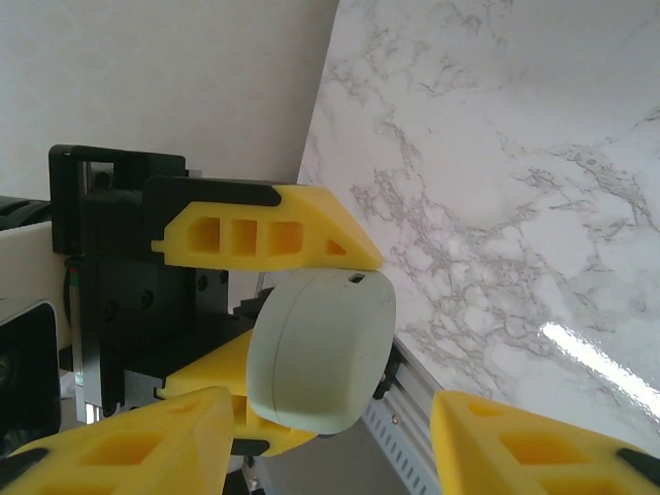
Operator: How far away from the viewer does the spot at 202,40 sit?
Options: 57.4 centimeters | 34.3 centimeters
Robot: 57.4 centimeters
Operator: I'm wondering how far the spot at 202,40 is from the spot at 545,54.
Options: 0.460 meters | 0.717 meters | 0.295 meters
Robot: 0.460 meters
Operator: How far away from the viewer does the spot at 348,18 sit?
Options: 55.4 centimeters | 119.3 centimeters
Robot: 55.4 centimeters
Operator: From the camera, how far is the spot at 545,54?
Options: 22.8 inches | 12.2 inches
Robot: 12.2 inches
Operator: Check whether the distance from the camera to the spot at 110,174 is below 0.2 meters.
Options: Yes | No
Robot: Yes
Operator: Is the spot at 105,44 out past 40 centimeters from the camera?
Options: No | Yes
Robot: Yes
